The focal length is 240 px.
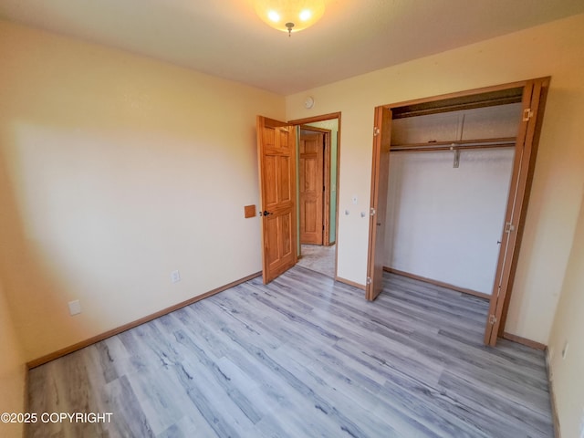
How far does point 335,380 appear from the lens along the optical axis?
172 cm

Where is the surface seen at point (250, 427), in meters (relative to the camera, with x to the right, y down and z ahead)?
(-0.24, 1.22, 1.42)

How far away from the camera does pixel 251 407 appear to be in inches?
60.5

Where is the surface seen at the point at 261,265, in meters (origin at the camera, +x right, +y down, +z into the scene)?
(-0.44, 0.66, 3.46)

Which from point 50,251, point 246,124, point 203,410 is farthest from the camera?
point 246,124

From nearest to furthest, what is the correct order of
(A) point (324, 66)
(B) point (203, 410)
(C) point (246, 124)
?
(B) point (203, 410) → (A) point (324, 66) → (C) point (246, 124)

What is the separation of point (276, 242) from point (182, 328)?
1515 millimetres

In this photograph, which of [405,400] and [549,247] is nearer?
[405,400]

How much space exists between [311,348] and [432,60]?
2728mm

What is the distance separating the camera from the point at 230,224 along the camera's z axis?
2986 millimetres

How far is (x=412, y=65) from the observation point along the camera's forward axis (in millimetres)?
2271

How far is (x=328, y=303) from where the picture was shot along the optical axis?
2.71m

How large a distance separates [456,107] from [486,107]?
337 mm

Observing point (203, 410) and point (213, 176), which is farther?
point (213, 176)

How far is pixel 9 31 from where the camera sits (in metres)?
1.58

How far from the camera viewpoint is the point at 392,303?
8.80ft

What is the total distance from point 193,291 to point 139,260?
2.30ft

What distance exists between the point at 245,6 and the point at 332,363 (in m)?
2.51

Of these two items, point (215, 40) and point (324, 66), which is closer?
point (215, 40)

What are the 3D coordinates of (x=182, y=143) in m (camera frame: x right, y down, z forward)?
(-1.11, -0.76, 2.44)

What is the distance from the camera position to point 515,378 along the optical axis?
1716mm

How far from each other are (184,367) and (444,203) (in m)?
3.14

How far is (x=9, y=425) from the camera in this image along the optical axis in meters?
1.20
